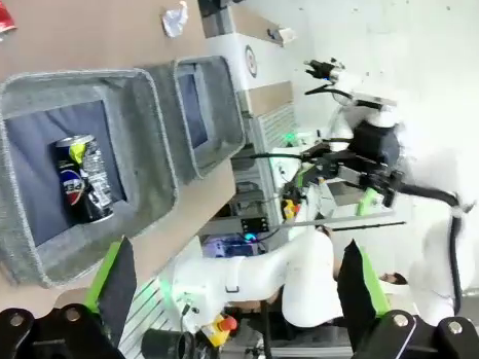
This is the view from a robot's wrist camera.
1. Let's figure out how wide the wad at <174, 19> is.
That'd be about 55 millimeters.
2. What distance separates the dark can at <82, 177> from the camera?
I'd say 449 millimeters.
3. What depth does the camera see the wad at <174, 19> at?
It's about 757 millimeters away.
